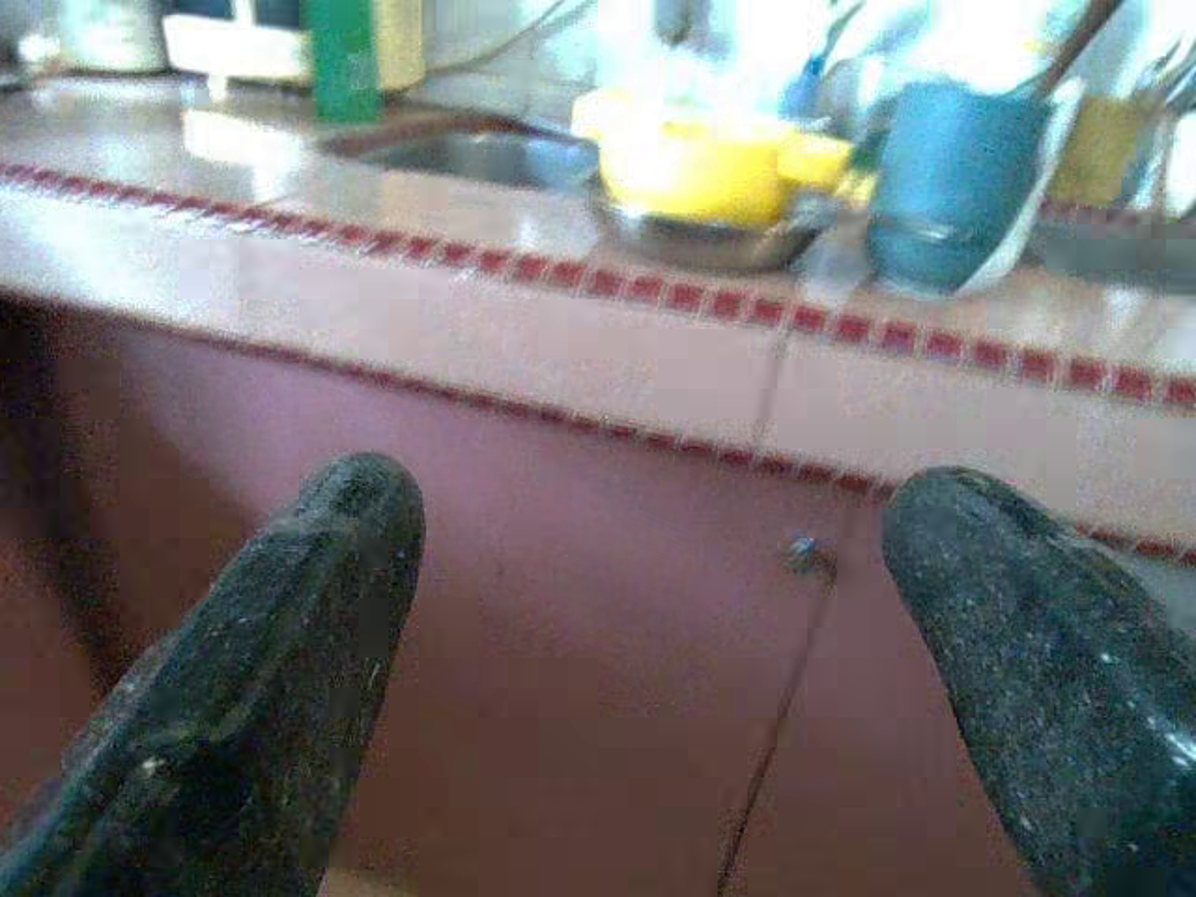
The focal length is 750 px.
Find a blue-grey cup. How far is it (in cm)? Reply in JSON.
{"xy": [961, 148], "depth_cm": 35.5}
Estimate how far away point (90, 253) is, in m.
0.434
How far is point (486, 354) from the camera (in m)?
0.391
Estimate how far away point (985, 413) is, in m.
0.334
